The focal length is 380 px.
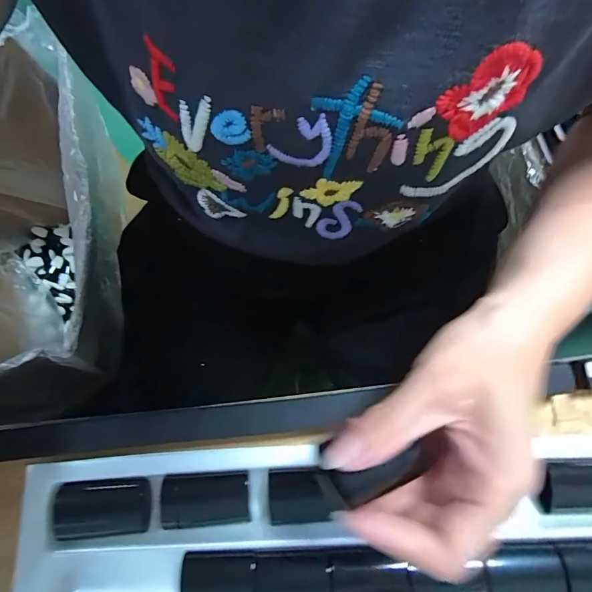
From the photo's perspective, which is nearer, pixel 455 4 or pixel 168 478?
pixel 455 4

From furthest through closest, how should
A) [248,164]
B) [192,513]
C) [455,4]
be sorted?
[192,513] > [248,164] > [455,4]

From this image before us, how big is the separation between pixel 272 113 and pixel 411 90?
0.219 ft

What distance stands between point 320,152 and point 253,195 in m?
0.062

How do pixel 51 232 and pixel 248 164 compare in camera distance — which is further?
pixel 51 232

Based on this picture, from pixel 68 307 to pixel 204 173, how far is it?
0.810 meters

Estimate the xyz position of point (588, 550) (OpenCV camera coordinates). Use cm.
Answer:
(18.2, 15.9, 23.4)

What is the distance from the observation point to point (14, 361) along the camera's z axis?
34.4 centimetres

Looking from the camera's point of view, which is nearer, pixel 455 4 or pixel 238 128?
pixel 455 4

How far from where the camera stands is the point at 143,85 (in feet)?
0.689

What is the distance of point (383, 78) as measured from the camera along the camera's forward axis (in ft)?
0.572

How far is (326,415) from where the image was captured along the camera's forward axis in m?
0.260

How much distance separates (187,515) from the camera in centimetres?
25.1

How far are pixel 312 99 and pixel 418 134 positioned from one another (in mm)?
55

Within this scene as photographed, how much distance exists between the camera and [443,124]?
0.182 metres

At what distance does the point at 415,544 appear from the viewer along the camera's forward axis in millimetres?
160

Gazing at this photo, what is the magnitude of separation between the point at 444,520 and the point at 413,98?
18.9 cm

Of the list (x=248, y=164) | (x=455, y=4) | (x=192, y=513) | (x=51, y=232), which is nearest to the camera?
(x=455, y=4)

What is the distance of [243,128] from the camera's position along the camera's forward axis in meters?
0.197

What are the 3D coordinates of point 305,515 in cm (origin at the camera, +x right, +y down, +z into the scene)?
(0.6, 14.7, 25.2)

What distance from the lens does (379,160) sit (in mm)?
205

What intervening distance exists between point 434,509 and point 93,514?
0.725ft

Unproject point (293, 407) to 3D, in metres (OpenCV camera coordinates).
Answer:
(-0.002, 0.081, 0.271)
